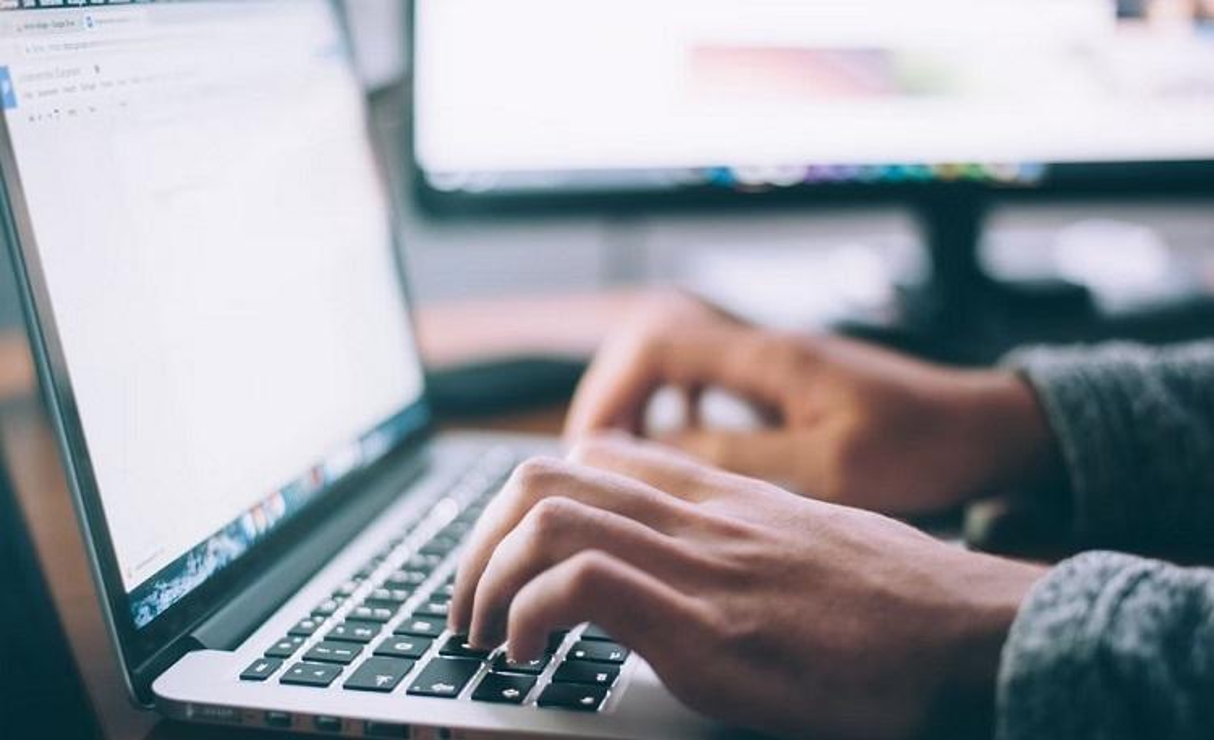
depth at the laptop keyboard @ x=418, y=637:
63.5 centimeters
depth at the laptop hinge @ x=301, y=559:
70.7 centimeters
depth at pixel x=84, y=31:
64.1 centimeters
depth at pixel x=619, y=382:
84.3 centimeters
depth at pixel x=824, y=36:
98.2 centimeters
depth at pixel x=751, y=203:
100.8 centimeters
